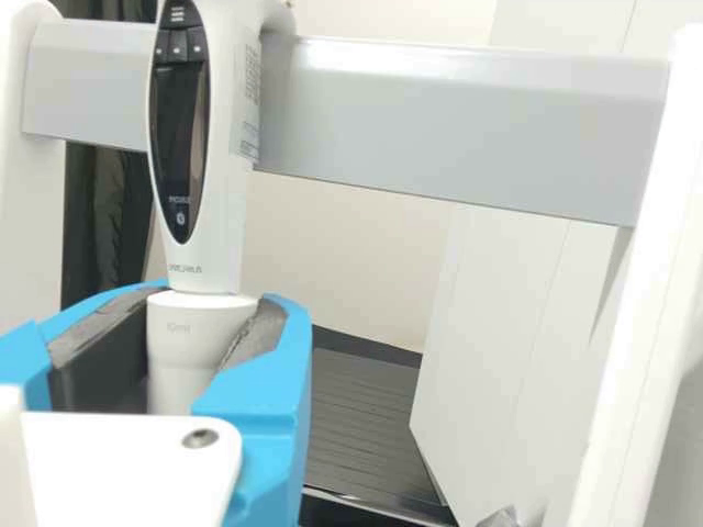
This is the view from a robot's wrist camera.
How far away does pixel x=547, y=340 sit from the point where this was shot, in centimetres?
29.4
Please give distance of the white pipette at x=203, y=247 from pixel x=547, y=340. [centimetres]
23.9
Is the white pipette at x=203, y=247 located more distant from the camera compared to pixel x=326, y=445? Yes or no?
No.
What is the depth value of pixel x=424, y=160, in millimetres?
166
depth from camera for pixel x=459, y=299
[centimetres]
40.9
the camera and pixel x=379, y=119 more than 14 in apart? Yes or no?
No.
